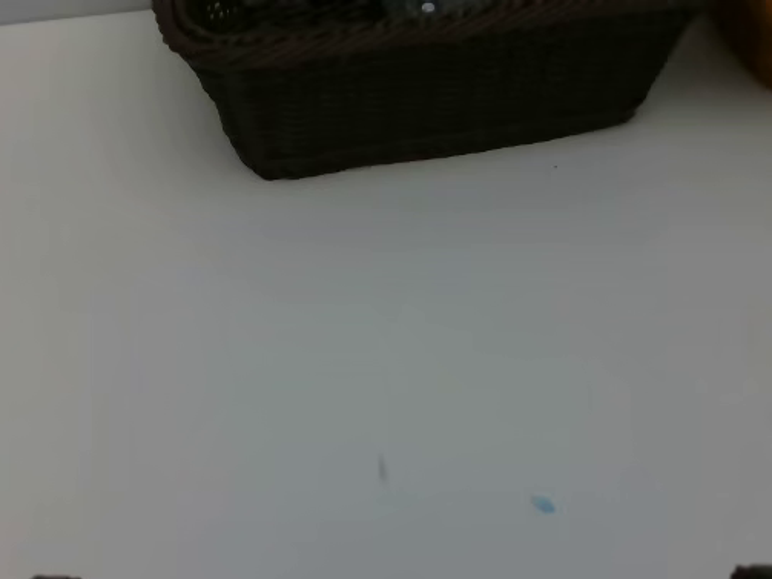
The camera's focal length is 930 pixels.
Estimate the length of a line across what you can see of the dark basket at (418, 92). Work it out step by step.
True span ≈ 24.0 cm
Edge pixels: (204, 89), (649, 89)
Span in the image = 649 - 204 = 445 px
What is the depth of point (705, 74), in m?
0.581
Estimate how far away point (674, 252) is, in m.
0.479
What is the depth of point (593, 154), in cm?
52.9
